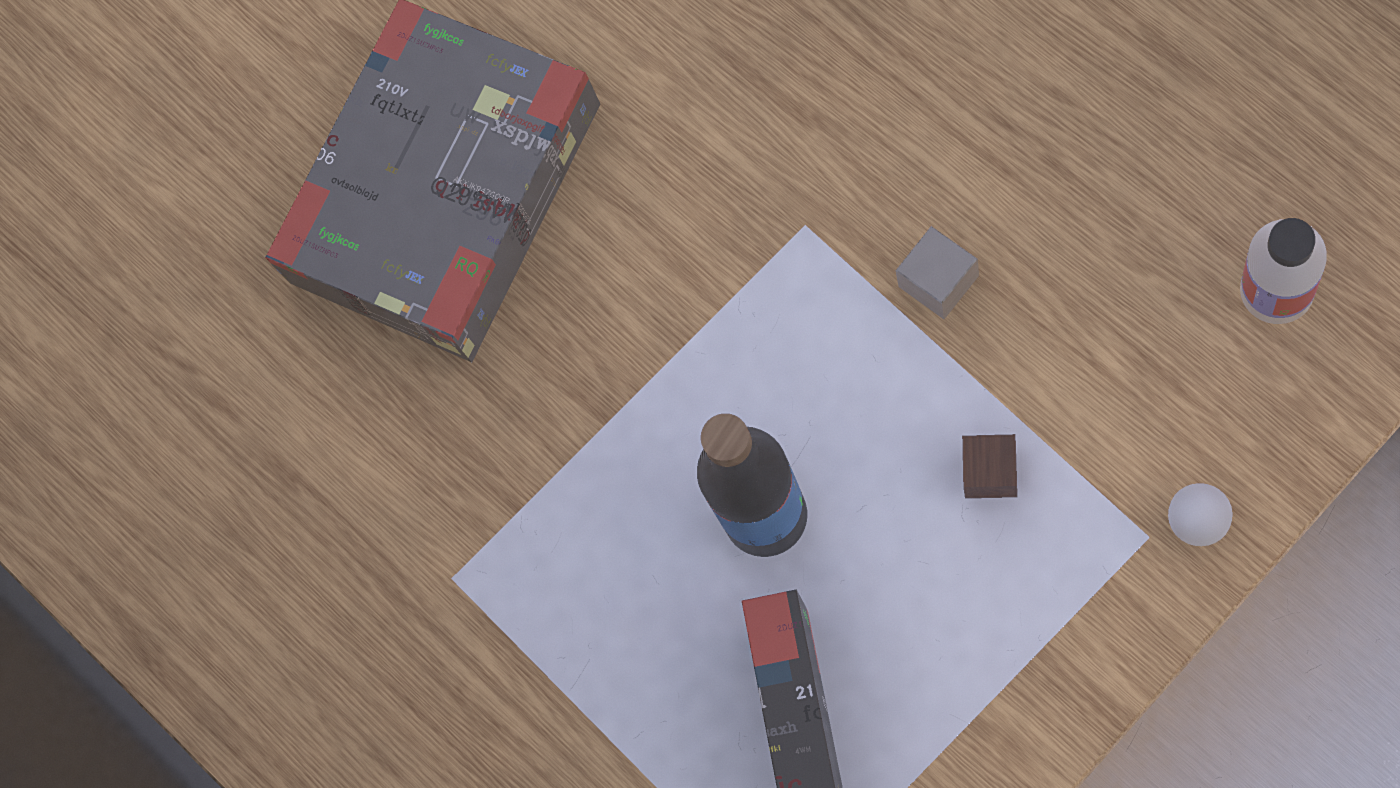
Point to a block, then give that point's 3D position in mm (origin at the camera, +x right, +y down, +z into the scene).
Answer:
(937, 272), at (166, -85, 1747)

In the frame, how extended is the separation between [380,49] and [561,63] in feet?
0.445

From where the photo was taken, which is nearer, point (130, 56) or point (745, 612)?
point (745, 612)

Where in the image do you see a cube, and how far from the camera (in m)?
[989,466], 1.710 m

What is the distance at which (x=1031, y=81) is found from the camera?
1.817 m

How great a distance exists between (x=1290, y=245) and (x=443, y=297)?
58.3cm

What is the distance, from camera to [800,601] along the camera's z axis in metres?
1.673

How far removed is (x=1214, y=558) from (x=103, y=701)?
786 millimetres

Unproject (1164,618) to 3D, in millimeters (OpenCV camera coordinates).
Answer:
(317, 153, 1705)

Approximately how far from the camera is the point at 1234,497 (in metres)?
1.720

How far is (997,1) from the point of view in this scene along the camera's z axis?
6.025ft

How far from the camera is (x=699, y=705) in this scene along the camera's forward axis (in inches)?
68.17

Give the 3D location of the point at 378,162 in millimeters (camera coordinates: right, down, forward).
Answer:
(-231, -167, 1799)

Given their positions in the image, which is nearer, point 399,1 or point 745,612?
point 745,612

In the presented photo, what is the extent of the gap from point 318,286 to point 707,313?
0.282 metres

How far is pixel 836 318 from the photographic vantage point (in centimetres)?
179.0

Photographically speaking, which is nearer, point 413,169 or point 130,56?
point 413,169

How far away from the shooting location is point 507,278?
1.817 meters

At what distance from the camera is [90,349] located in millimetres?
1862
